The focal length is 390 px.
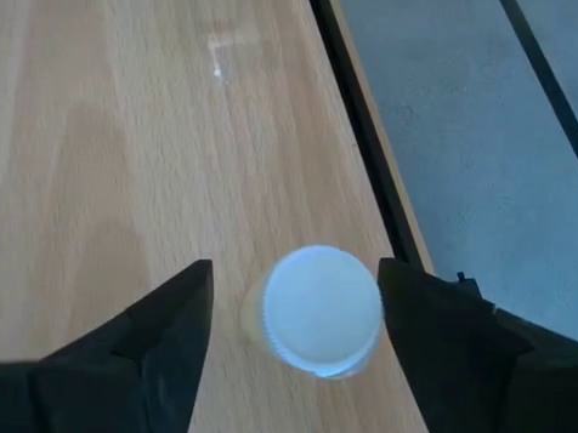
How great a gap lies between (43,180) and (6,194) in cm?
1.3

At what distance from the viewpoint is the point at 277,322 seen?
8.0 cm

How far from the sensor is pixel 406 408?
5.53 inches

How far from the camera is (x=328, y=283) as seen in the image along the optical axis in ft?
0.28

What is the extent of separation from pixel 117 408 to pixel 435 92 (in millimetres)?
1425

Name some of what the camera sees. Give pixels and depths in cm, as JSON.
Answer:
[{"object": "white-topped bottle", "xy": [319, 309], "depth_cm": 8.3}]

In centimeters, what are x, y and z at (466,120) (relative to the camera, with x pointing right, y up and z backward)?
(57.6, 31.3, -131.3)

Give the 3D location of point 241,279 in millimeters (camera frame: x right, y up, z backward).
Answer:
(-17, -23, -141)

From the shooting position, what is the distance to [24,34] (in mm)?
150

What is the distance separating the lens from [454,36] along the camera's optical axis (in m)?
1.41

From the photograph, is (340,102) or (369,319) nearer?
(369,319)

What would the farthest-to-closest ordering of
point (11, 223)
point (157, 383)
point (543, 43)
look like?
point (543, 43) > point (11, 223) > point (157, 383)

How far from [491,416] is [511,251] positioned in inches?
51.53

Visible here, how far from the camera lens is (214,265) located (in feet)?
0.46

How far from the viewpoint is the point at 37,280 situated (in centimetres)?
12.6

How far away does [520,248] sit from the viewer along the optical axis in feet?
4.02

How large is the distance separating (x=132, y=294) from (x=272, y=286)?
2.82 inches

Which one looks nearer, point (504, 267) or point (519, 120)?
point (504, 267)
